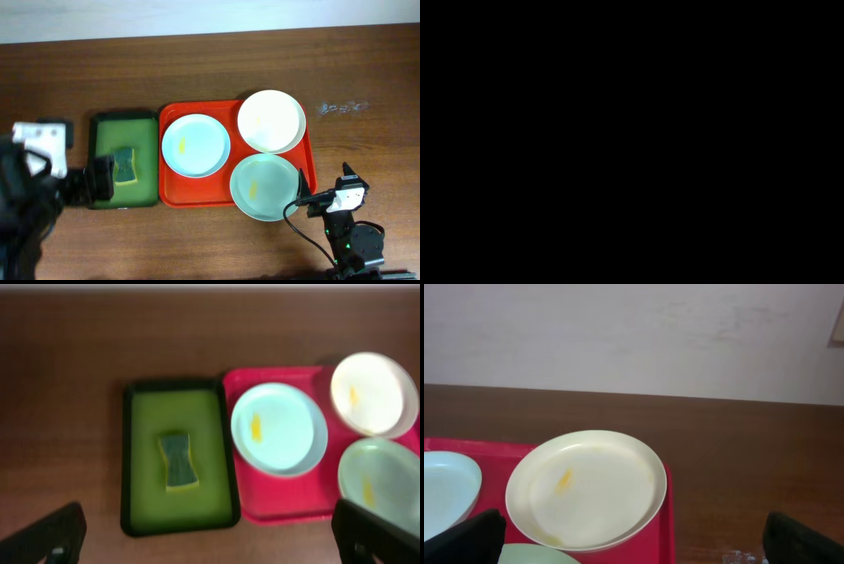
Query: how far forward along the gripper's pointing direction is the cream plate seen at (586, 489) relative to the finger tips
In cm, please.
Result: 20.2 cm
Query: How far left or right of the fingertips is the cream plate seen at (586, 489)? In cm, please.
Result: 5.8 cm left
